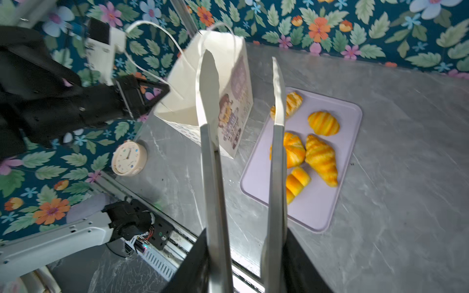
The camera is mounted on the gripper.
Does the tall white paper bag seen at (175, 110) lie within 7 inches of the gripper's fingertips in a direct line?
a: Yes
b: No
b
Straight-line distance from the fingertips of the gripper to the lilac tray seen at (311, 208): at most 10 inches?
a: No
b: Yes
a
